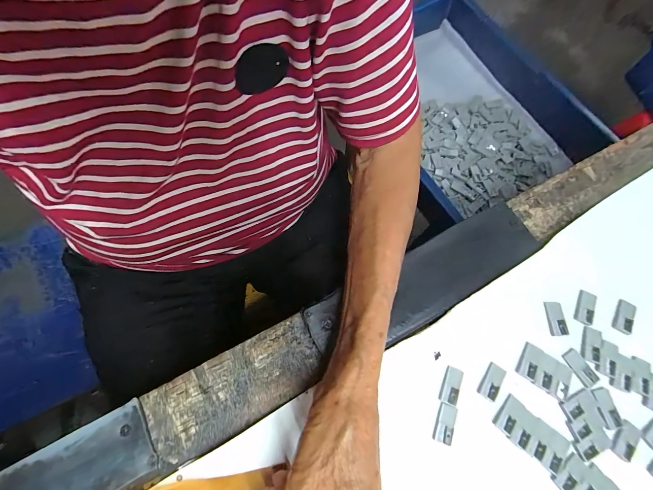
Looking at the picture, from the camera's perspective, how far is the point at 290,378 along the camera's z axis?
0.770ft

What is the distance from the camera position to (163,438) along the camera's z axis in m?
0.220

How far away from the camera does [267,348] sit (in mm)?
241

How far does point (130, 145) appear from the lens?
0.195 metres

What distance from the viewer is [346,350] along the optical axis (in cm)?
17.8

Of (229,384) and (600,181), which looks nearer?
(229,384)

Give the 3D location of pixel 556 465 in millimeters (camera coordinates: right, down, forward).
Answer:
(171, 164, 217)

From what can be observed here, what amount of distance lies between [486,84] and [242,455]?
2.306 feet

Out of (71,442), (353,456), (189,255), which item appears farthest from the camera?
(189,255)

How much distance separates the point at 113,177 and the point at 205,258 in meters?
0.117

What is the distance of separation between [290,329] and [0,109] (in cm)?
21.9

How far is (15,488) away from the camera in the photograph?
20.4cm

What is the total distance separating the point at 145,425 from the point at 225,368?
0.068 m

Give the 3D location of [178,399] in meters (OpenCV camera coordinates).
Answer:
(-0.117, 0.122, 0.230)

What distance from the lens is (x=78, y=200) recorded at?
0.220 meters

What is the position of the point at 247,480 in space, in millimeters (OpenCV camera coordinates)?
(-57, 167, 208)

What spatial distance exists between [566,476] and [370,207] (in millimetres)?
246

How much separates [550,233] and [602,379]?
0.127m

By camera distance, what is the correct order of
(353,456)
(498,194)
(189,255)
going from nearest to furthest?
(353,456) → (189,255) → (498,194)

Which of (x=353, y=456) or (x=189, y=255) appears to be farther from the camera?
(x=189, y=255)

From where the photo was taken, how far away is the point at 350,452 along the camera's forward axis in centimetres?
14.9

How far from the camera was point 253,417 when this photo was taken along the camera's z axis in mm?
226

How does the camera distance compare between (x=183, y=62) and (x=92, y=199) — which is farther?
(x=92, y=199)
